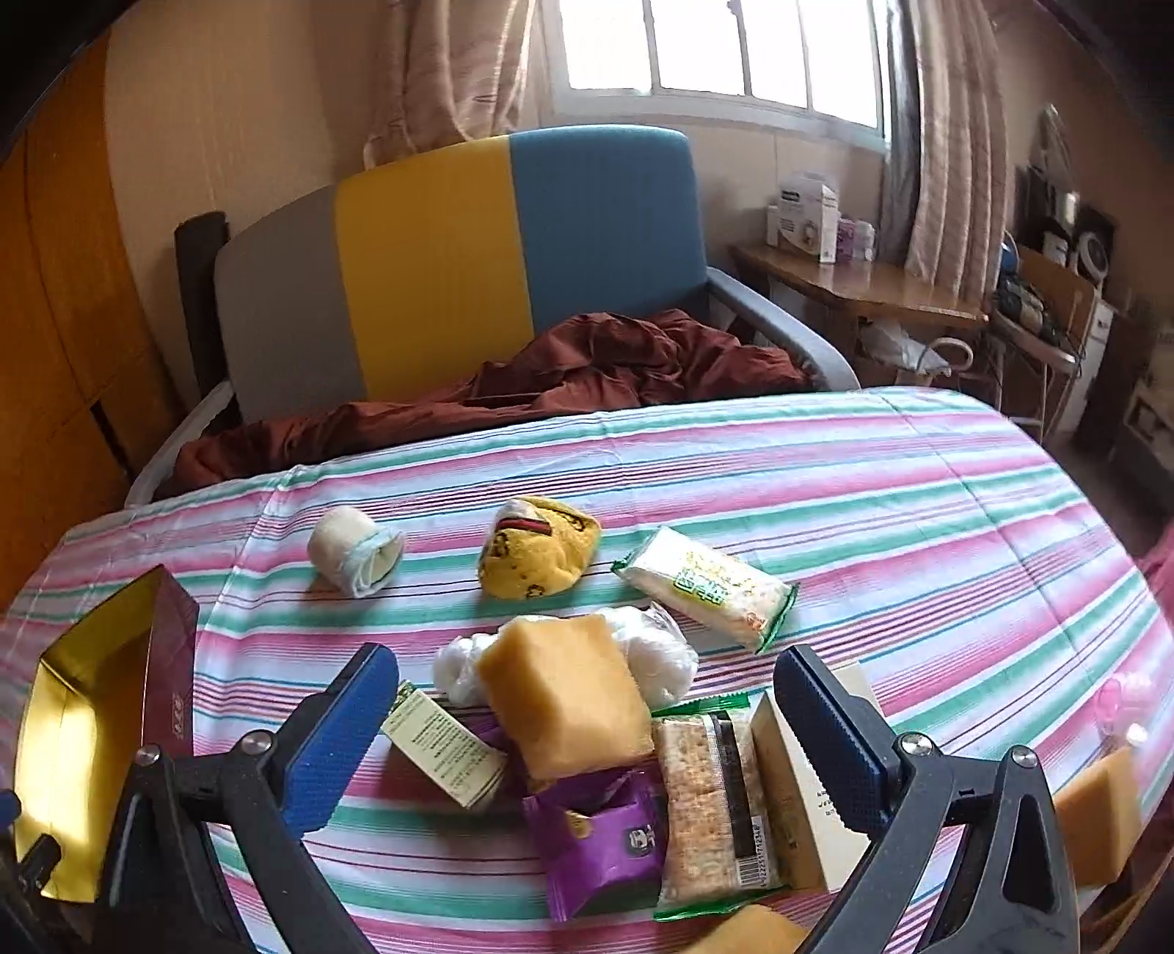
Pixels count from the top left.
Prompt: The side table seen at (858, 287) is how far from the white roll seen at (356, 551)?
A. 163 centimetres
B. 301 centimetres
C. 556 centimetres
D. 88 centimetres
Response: D

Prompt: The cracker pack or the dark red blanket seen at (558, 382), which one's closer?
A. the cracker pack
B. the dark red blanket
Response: A

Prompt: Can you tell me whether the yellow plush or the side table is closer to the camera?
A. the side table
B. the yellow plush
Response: B

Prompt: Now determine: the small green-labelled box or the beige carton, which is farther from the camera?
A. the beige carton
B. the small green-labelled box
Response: B

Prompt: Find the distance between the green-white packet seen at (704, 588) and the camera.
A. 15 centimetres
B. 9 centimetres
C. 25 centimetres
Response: C

